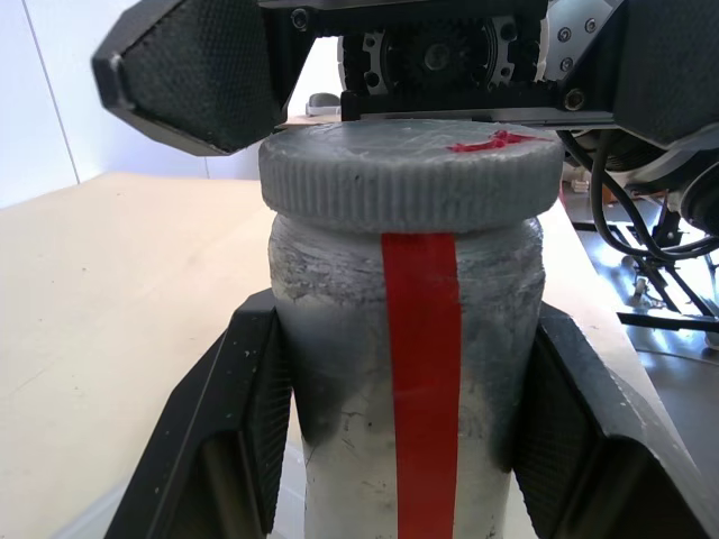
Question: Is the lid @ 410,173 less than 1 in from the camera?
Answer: no

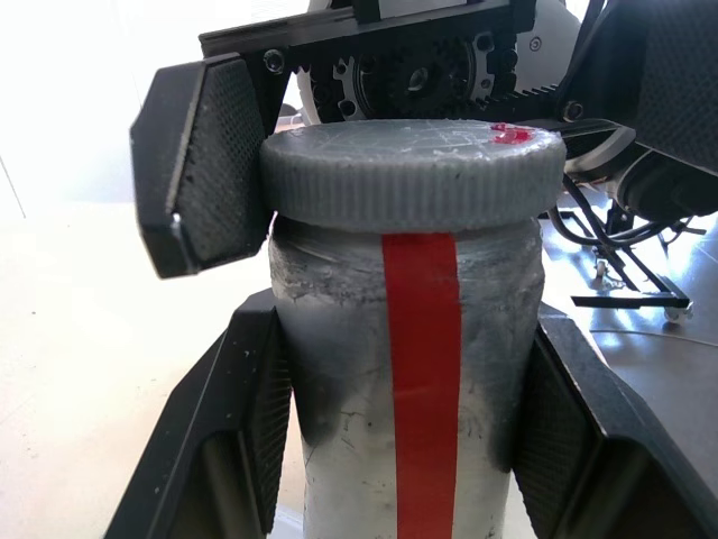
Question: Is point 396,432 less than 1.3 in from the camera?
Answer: no

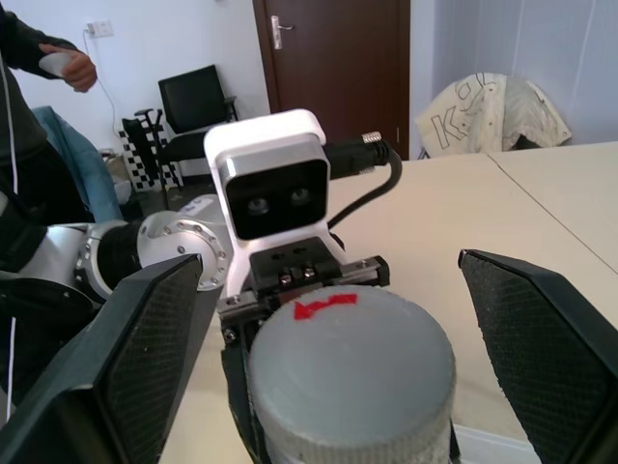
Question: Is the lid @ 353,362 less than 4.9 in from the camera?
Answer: yes

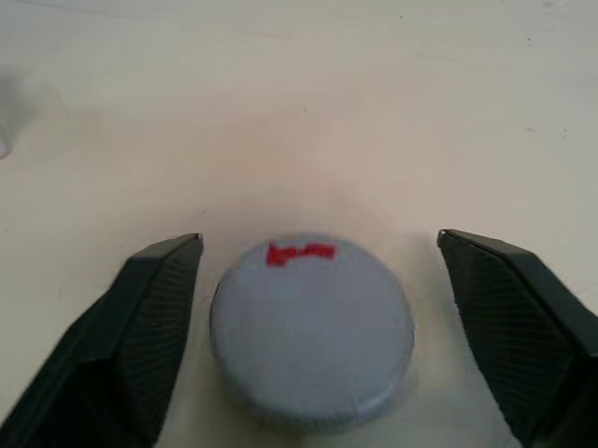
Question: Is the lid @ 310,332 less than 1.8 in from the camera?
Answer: no

